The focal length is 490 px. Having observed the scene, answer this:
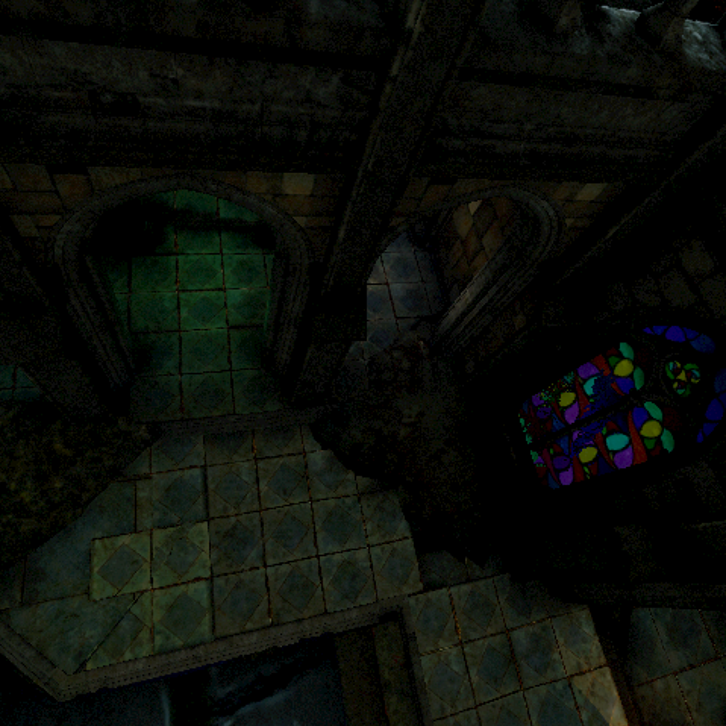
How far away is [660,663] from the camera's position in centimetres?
886

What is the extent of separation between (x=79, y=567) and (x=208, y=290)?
4711 millimetres

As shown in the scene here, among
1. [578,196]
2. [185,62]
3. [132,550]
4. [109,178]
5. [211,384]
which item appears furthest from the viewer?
[211,384]

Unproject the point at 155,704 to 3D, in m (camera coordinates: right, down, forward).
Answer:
(-2.79, 4.53, 6.75)

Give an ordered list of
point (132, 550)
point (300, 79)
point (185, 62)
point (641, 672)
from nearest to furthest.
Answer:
point (185, 62), point (300, 79), point (132, 550), point (641, 672)

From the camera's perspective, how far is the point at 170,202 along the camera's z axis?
367 inches

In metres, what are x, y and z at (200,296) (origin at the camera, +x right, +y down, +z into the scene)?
(-2.95, -1.24, 8.69)

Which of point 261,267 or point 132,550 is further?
point 261,267

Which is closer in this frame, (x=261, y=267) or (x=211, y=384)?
(x=211, y=384)

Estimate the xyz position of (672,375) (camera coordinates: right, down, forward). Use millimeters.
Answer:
(6617, 217, 10512)

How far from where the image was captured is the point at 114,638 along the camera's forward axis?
6654mm

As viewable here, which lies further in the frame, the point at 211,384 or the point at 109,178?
the point at 211,384

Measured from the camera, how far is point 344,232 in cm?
456

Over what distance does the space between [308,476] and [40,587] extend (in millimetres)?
3899

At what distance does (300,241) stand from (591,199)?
10.7 ft

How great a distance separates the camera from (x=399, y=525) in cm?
817

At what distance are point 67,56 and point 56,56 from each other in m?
0.06

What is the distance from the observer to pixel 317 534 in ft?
25.7

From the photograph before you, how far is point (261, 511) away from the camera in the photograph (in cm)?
775

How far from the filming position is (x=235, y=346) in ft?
27.9

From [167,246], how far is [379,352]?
4.43 meters

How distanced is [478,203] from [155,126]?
6454 mm

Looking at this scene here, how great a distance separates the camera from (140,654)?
262 inches
